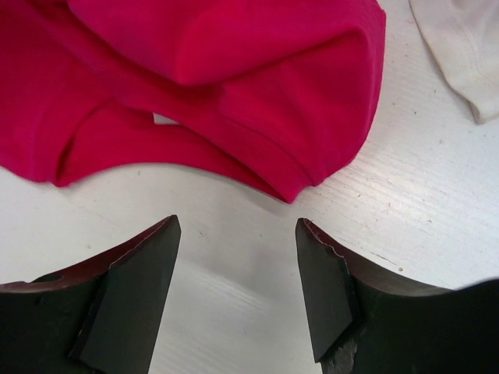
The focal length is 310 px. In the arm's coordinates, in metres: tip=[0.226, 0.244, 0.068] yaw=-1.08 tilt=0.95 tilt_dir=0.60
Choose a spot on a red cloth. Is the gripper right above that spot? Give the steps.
Red cloth: at (269, 83)
Spot straight below the gripper: (252, 220)
Gap right in the picture ~ 0.014 m
Gap up in the picture ~ 0.077 m
Picture right, in the arm's axes = (cos(yaw), sin(yaw)) = (cos(-1.08), sin(-1.08)) = (0.471, -0.882)
Picture up, in the arm's axes = (-sin(yaw), cos(yaw)) = (0.882, 0.471)
Move = gap right * picture right + gap up * picture up = 0.014 * (0.471, -0.882) + 0.077 * (0.882, 0.471) = (0.075, 0.024) m
New position = tip + move = (0.226, 0.244) + (0.075, 0.024) = (0.301, 0.268) m
Length of the move = sqrt(0.075**2 + 0.024**2) = 0.079 m
Lined up (within 0.02 m)? 0.079 >= 0.02, so no
